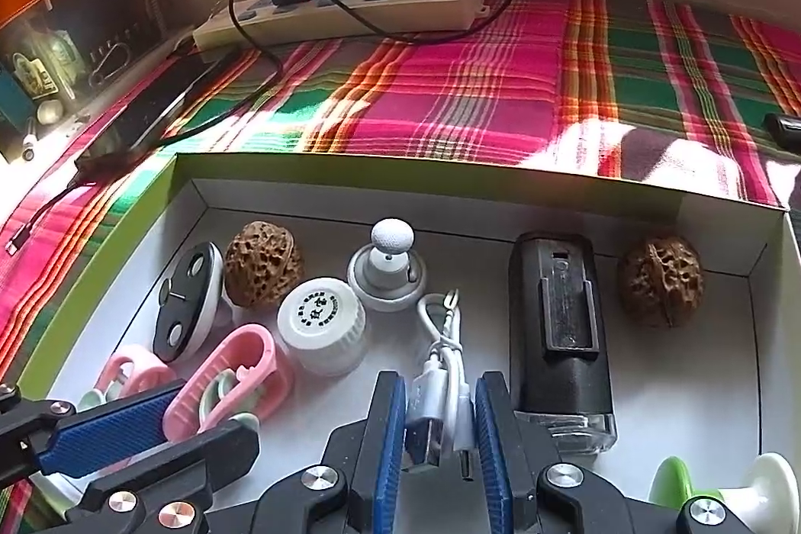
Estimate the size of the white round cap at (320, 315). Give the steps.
True size ≈ 3.0 cm
Endpoints: (320, 278), (322, 375)
Size in pixels = √((322 - 320)² + (375 - 278)²) = 97 px
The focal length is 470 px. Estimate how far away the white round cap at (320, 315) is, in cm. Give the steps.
Distance = focal length · true size / size in pixels = 470 · 3.0 / 97 = 14.5 cm
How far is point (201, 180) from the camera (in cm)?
19.1
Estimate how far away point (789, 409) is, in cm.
9.7
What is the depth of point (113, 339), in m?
0.159
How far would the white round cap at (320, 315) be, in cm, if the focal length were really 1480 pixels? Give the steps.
Distance = focal length · true size / size in pixels = 1480 · 3.0 / 97 = 45.8 cm
